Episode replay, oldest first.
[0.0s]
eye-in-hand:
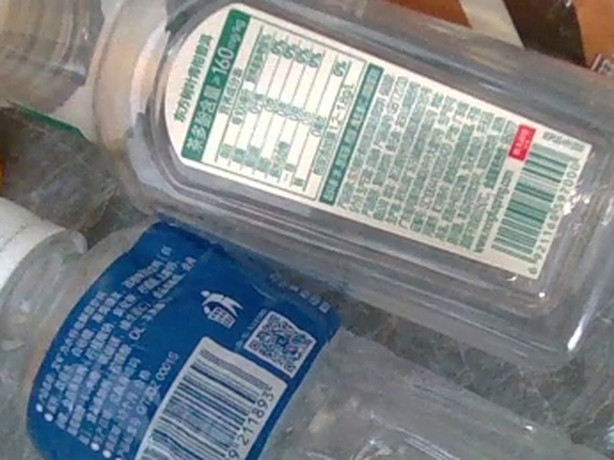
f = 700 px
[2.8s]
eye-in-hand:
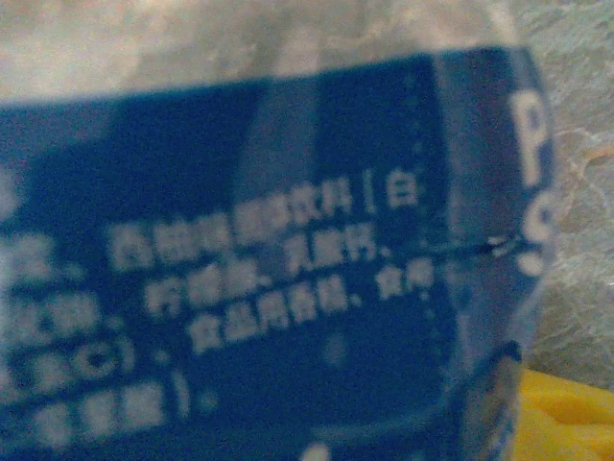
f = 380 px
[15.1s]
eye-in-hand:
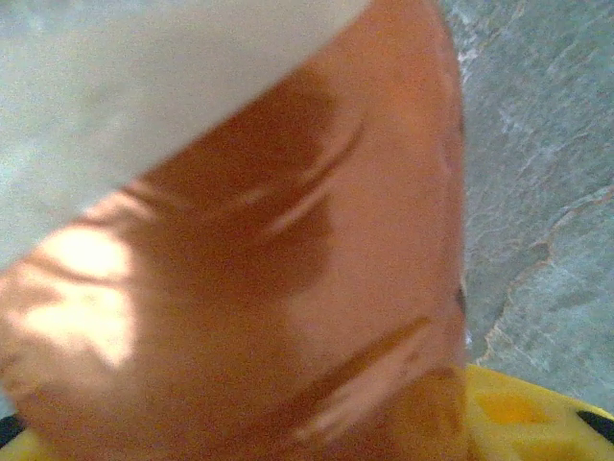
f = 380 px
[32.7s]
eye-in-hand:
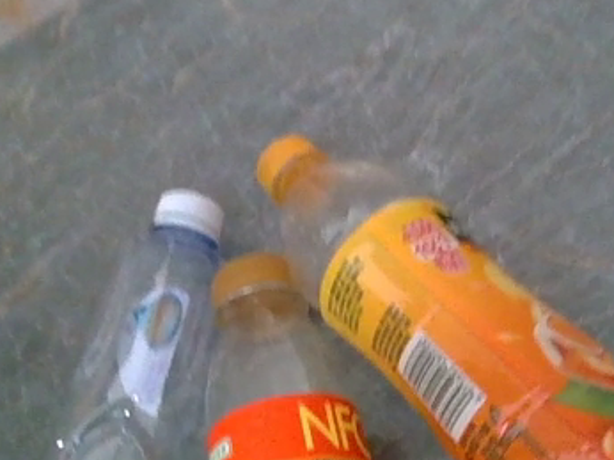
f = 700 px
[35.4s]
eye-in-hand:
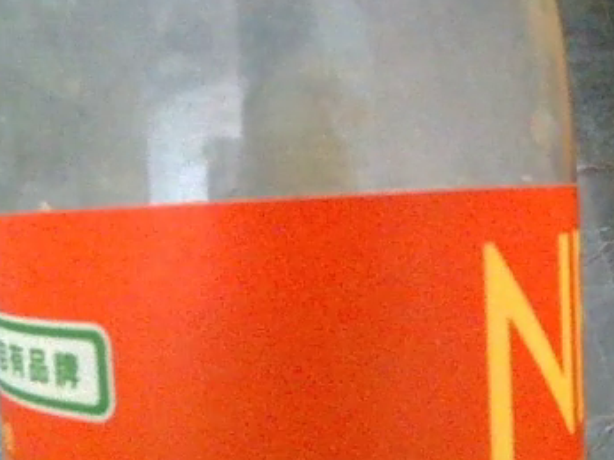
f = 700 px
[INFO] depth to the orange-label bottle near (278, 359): 1.9 inches
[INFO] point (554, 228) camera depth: 2.4 inches
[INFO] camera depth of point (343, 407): 1.9 inches
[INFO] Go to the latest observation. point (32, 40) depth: 2.5 inches
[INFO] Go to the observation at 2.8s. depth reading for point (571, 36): 2.5 inches
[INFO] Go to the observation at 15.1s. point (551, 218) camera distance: 3.7 inches
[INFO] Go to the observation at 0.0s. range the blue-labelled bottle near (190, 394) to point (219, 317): 0.6 inches
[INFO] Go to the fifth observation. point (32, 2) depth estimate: 2.6 inches
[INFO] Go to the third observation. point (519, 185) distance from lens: 3.6 inches
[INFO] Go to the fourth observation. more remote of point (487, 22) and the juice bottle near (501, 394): Point (487, 22)
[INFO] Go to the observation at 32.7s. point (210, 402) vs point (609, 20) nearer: Point (210, 402)
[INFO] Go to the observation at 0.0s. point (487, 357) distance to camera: 7.2 inches
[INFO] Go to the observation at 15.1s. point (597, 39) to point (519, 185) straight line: 1.4 inches
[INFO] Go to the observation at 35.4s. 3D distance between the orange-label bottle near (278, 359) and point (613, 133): 4.5 inches
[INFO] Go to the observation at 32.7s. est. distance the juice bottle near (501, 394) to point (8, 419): 10.9 inches
